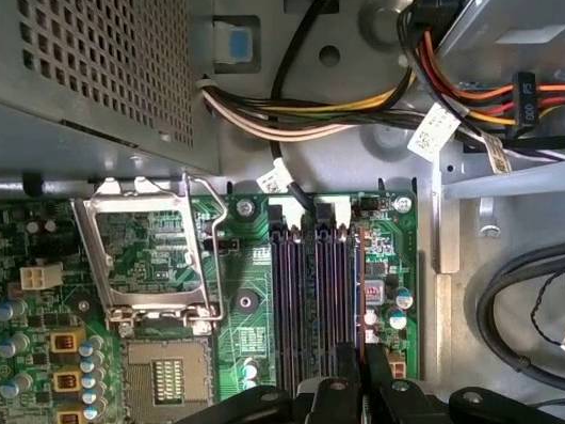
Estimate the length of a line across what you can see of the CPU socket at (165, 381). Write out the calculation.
Physical size ≈ 4.1 cm
Endpoints: (125, 382), (212, 380)
Size in pixels = sqrt((212 - 125)^2 + (382 - 380)^2) = 87 px
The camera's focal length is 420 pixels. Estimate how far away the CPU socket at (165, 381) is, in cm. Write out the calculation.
Depth = focal length * physical size / size in pixels = 420 * 4.1 / 87 = 19.8 cm
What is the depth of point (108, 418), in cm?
19.6
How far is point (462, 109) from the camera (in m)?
0.160
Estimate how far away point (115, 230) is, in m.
0.190
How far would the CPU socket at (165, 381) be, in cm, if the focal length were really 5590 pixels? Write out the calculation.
Depth = focal length * physical size / size in pixels = 5590 * 4.1 / 87 = 263.4 cm
